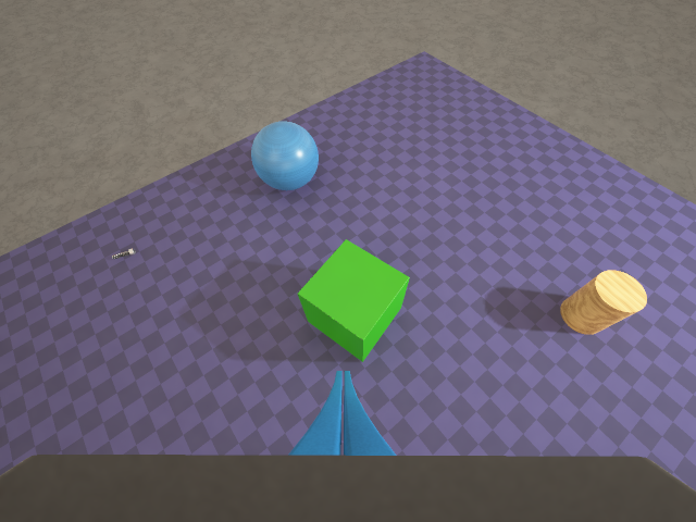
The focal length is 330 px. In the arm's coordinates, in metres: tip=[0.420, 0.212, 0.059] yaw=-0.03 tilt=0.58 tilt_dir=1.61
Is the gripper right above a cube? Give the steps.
Cube: at (353, 298)
Going straight down, the gripper lands at: (349, 412)
Error right in the image ≈ 0.004 m
Error up in the image ≈ 0.065 m
Image right, in the arm's axes = (cos(yaw), sin(yaw)) = (cos(-0.03), sin(-0.03)) = (1.000, -0.030)
Image up, in the arm's axes = (-sin(yaw), cos(yaw)) = (0.030, 1.000)
Move = error right · image right + error up · image up = 0.004 · (1.000, -0.030) + 0.065 · (0.030, 1.000) = (0.006, 0.065) m
Goal = tip + move = (0.420, 0.212) + (0.006, 0.065) = (0.426, 0.277) m
Distance to move = √(0.006² + 0.065²) = 0.065 m
Lined up (within 0.02 m)? 0.065 ≥ 0.02, so no
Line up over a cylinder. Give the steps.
Cylinder: at (604, 302)
Going straight down, the gripper lands at: (349, 412)
Error right in the image ≈ 0.178 m
Error up in the image ≈ 0.065 m
Image right, in the arm's axes = (cos(yaw), sin(yaw)) = (cos(-0.03), sin(-0.03)) = (1.000, -0.030)
Image up, in the arm's axes = (-sin(yaw), cos(yaw)) = (0.030, 1.000)
Move = error right · image right + error up · image up = 0.178 · (1.000, -0.030) + 0.065 · (0.030, 1.000) = (0.180, 0.060) m
Goal = tip + move = (0.420, 0.212) + (0.180, 0.060) = (0.600, 0.272) m
Distance to move = √(0.180² + 0.060²) = 0.190 m
Already lined up (within 0.02 m)? 0.190 ≥ 0.02, so no
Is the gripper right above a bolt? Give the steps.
Bolt: at (129, 251)
Going straight down, the gripper lands at: (349, 412)
Error right in the image ≈ -0.210 m
Error up in the image ≈ 0.138 m
Image right, in the arm's axes = (cos(yaw), sin(yaw)) = (cos(-0.03), sin(-0.03)) = (1.000, -0.030)
Image up, in the arm's axes = (-sin(yaw), cos(yaw)) = (0.030, 1.000)
Move = error right · image right + error up · image up = -0.210 · (1.000, -0.030) + 0.138 · (0.030, 1.000) = (-0.206, 0.144) m
Goal = tip + move = (0.420, 0.212) + (-0.206, 0.144) = (0.214, 0.356) m
Distance to move = √((-0.206)² + 0.144²) = 0.251 m
Lined up (within 0.02 m)? 0.251 ≥ 0.02, so no
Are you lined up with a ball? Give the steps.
Ball: at (284, 156)
Going straight down, the gripper lands at: (349, 412)
Error right in the image ≈ -0.059 m
Error up in the image ≈ 0.208 m
Image right, in the arm's axes = (cos(yaw), sin(yaw)) = (cos(-0.03), sin(-0.03)) = (1.000, -0.030)
Image up, in the arm's axes = (-sin(yaw), cos(yaw)) = (0.030, 1.000)
Move = error right · image right + error up · image up = -0.059 · (1.000, -0.030) + 0.208 · (0.030, 1.000) = (-0.053, 0.210) m
Goal = tip + move = (0.420, 0.212) + (-0.053, 0.210) = (0.367, 0.422) m
Distance to move = √((-0.053)² + 0.210²) = 0.217 m
Lined up (within 0.02 m)? 0.217 ≥ 0.02, so no
